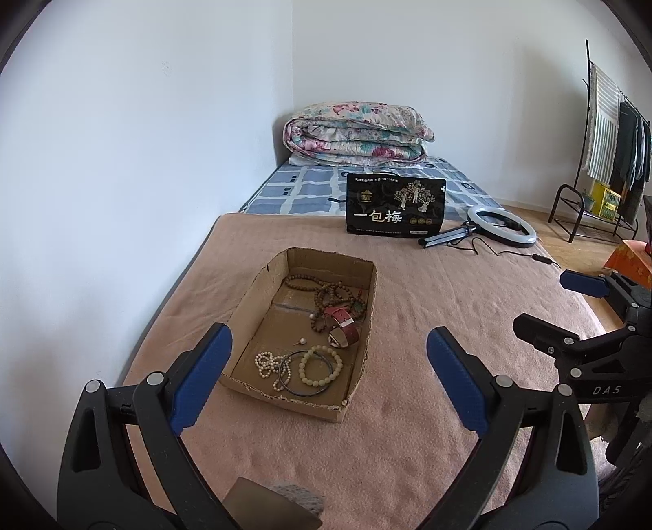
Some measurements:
**whether the shallow cardboard box at (261,285) is farther from the viewer than the black printed bag at (395,204)
[A] Yes
[B] No**
B

**Now determine: the red watch at (342,322) or the folded floral quilt at (359,135), which is farther from the camera?
[A] the red watch
[B] the folded floral quilt**
B

**Distance of the shallow cardboard box at (261,285) relative to the red watch at (342,322)?
[A] 0.150 m
[B] 0.080 m**
A

**For this image, determine the depth of point (163,270).
[A] 0.635 m
[B] 0.425 m**
B

